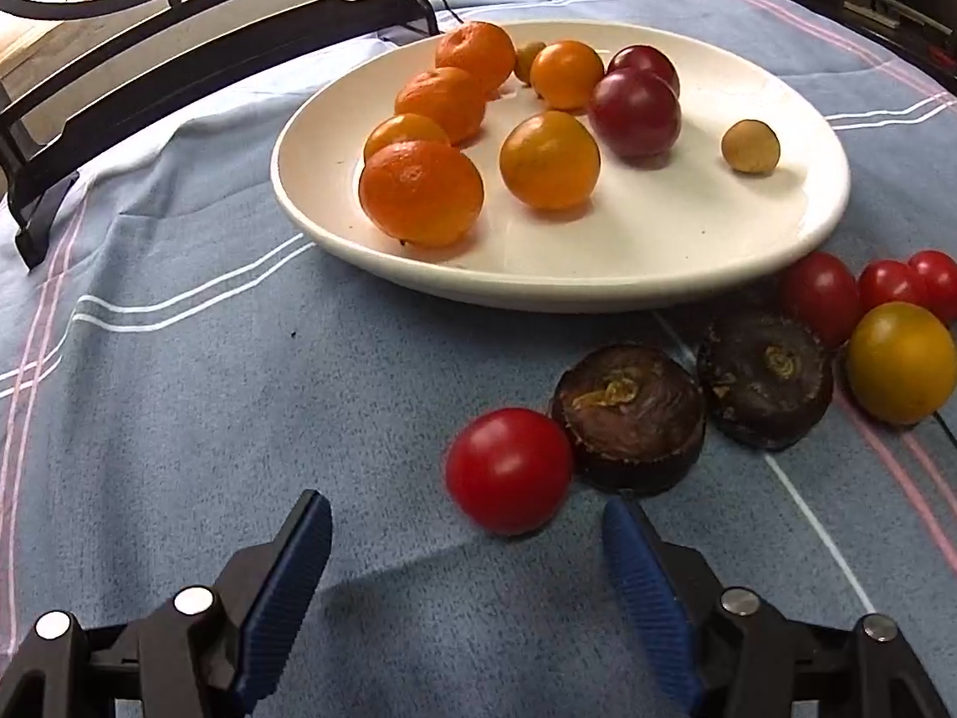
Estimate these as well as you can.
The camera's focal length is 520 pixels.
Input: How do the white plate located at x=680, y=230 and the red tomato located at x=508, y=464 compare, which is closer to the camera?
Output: red tomato
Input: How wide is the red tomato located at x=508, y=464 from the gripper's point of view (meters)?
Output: 0.029
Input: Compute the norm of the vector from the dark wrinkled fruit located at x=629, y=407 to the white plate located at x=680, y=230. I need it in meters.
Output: 0.092
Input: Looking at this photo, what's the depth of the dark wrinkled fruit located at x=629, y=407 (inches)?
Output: 4.7
